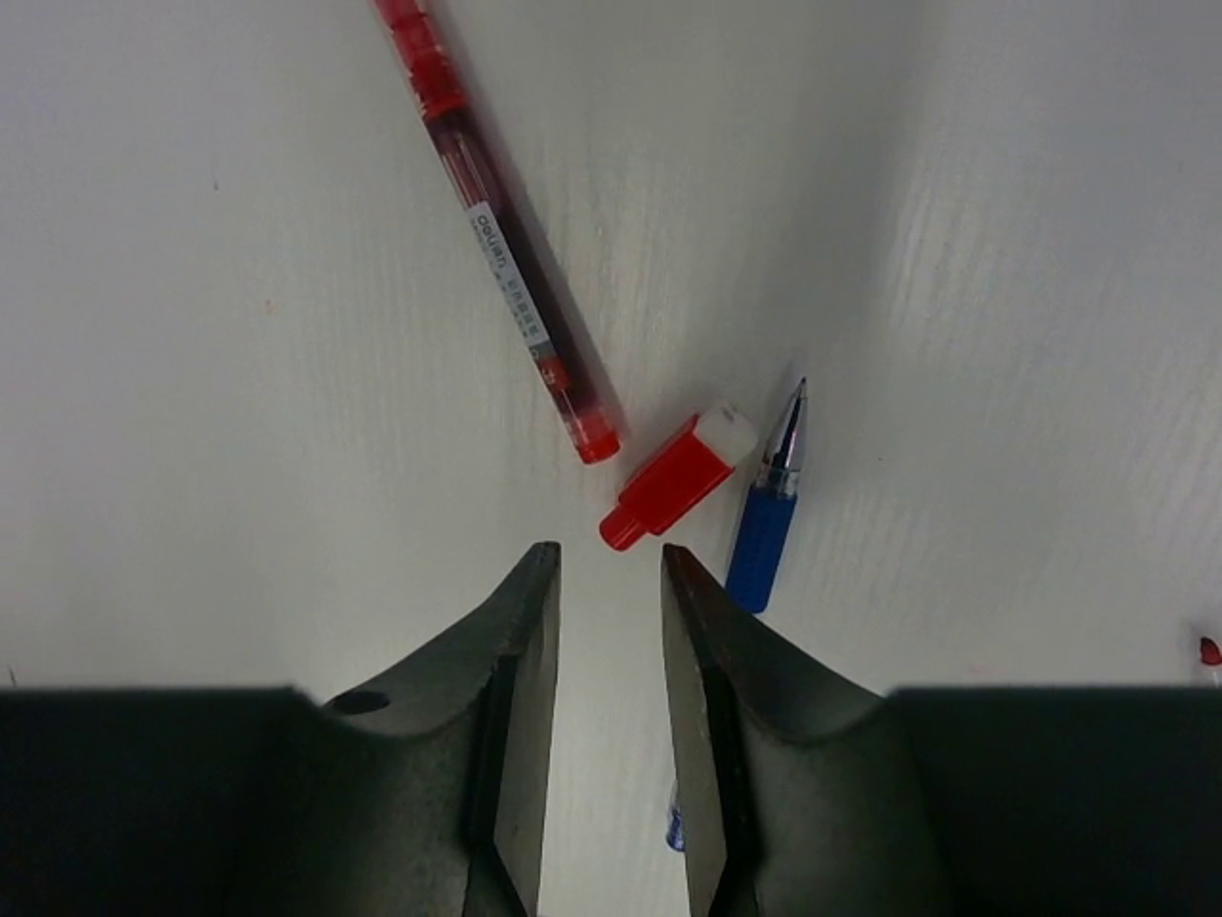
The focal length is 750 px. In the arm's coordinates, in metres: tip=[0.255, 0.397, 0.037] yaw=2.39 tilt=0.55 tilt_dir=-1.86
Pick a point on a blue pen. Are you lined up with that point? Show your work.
Blue pen: pixel (770, 505)
Going straight down, the gripper lands at: (632, 524)
Gap right in the picture ≈ 0.029 m
Gap up in the picture ≈ 0.007 m
Picture right, in the arm's axes = (cos(yaw), sin(yaw)) = (cos(2.39), sin(2.39)) = (-0.731, 0.683)
Picture up, in the arm's axes = (-sin(yaw), cos(yaw)) = (-0.683, -0.731)
Move = gap right × picture right + gap up × picture up = 0.029 × (-0.731, 0.683) + 0.007 × (-0.683, -0.731) = (-0.026, 0.015) m
New position = tip + move = (0.255, 0.397) + (-0.026, 0.015) = (0.229, 0.412) m
Length of the move = √((-0.026)² + 0.015²) = 0.030 m
Lined up (within 0.02 m)? 0.030 ≥ 0.02, so no
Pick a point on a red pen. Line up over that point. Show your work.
Red pen: pixel (447, 115)
Going straight down, the gripper lands at: (632, 524)
Gap right in the picture ≈ -0.036 m
Gap up in the picture ≈ 0.083 m
Picture right, in the arm's axes = (cos(yaw), sin(yaw)) = (cos(2.39), sin(2.39)) = (-0.731, 0.683)
Picture up, in the arm's axes = (-sin(yaw), cos(yaw)) = (-0.683, -0.731)
Move = gap right × picture right + gap up × picture up = -0.036 × (-0.731, 0.683) + 0.083 × (-0.683, -0.731) = (-0.030, -0.085) m
New position = tip + move = (0.255, 0.397) + (-0.030, -0.085) = (0.225, 0.312) m
Length of the move = √((-0.030)² + (-0.085)²) = 0.090 m
Lined up before moving (within 0.02 m)? 0.090 ≥ 0.02, so no
